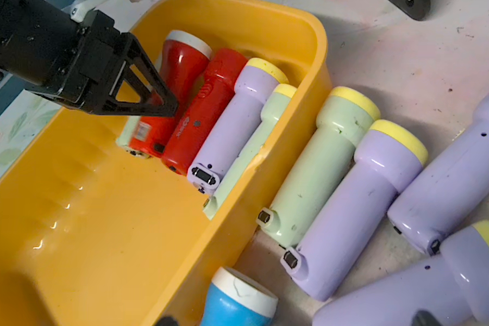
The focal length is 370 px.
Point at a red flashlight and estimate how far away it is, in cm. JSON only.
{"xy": [226, 64], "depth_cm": 35.8}
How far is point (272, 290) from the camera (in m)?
0.274
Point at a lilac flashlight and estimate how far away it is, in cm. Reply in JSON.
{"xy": [389, 151], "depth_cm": 25.1}
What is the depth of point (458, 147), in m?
0.240
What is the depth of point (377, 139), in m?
0.256
